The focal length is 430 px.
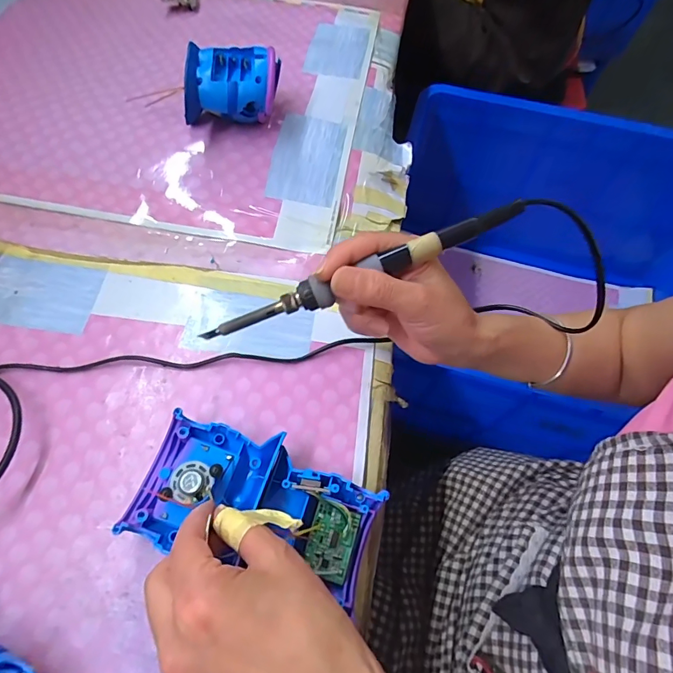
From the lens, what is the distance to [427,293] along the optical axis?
26.0 centimetres

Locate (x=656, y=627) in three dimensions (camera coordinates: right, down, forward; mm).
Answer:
(137, 124, 191)

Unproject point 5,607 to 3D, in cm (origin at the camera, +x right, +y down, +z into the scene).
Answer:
(-21.0, 17.1, 28.6)

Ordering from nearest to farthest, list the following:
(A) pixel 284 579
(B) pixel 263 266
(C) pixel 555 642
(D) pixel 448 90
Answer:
(A) pixel 284 579 → (C) pixel 555 642 → (B) pixel 263 266 → (D) pixel 448 90

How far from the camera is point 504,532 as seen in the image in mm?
416

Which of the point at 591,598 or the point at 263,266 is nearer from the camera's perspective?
the point at 591,598

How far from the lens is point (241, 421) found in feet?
1.120

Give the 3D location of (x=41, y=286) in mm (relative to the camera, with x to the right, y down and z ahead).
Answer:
(-260, -45, 380)

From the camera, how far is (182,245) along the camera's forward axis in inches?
16.10

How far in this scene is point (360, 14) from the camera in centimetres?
56.2

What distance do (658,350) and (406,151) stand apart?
313mm

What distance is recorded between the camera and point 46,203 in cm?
42.0

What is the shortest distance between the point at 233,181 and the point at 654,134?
0.667m

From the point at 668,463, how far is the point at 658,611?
0.219ft

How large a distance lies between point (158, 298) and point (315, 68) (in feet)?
1.095

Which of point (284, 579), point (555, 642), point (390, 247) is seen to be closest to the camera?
point (284, 579)

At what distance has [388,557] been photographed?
1.618 feet

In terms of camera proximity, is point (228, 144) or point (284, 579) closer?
point (284, 579)

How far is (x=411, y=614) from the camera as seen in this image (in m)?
0.428

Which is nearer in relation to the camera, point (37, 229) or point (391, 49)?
point (37, 229)

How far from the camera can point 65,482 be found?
0.318 metres

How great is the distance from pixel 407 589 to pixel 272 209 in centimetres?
40.5

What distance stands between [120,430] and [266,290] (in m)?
0.162
